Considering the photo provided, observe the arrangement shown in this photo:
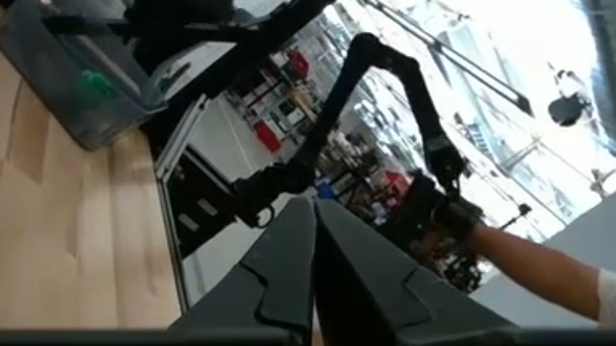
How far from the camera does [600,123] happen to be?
144.87 inches

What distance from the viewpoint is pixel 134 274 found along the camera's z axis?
0.51m

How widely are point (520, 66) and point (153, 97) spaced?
3.99 meters

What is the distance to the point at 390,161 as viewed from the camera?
4315 millimetres

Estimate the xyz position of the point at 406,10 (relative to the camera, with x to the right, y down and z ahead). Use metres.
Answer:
(0.875, -1.464, 4.656)

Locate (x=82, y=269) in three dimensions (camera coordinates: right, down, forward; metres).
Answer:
(-0.191, 0.082, 0.435)

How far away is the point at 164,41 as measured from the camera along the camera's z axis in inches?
28.06

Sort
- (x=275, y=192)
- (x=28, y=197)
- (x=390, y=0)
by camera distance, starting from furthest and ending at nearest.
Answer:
1. (x=390, y=0)
2. (x=275, y=192)
3. (x=28, y=197)

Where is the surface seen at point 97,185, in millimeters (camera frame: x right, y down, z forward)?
(-228, 14, 551)

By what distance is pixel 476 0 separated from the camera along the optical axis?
414.3cm

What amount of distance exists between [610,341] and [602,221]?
377.8 cm

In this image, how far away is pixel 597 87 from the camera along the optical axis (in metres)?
3.45

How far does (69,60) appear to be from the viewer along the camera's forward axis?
0.56m

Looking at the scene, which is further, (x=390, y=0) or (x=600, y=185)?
(x=390, y=0)

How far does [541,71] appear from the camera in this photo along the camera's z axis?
4.03m

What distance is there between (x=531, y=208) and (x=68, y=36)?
13.010 feet

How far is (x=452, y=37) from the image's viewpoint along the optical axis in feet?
14.86

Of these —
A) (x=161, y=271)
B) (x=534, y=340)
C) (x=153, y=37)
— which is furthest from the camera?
(x=153, y=37)

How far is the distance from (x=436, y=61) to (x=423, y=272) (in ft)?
15.74

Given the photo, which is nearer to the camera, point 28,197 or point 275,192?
point 28,197

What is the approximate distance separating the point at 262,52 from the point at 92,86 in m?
0.29

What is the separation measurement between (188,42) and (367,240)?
0.69 metres
